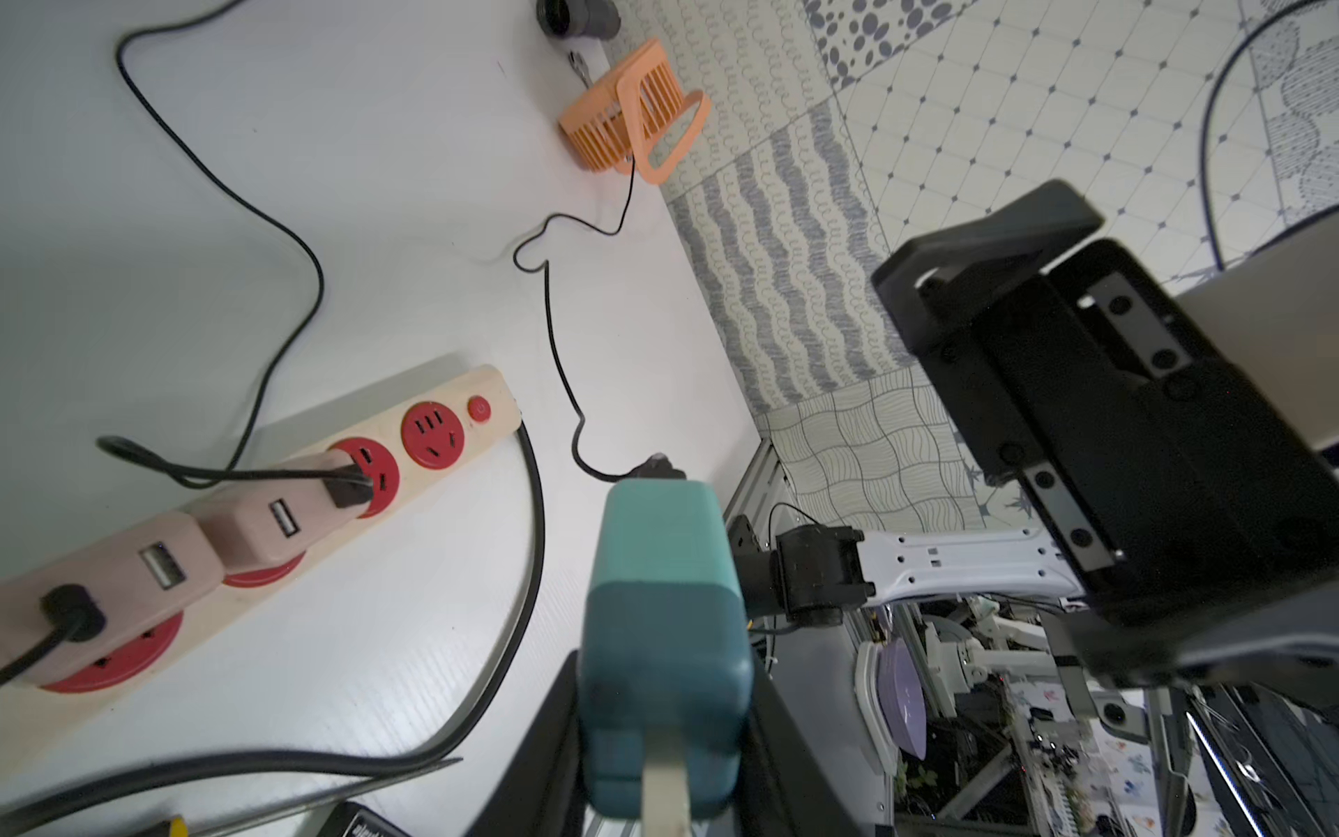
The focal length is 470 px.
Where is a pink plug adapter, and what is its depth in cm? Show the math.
Position in the image: (262, 521)
Endpoints: (268, 481), (304, 551)
Apparent span = sqrt((304 - 268)^2 + (551 - 481)^2) = 79 px
Real span: about 2.5 cm
Distance = focal length * real span / apparent span = 470 * 2.5 / 79 = 14.9 cm
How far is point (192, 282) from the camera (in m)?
0.212
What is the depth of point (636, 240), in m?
0.565
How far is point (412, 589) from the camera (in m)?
0.253
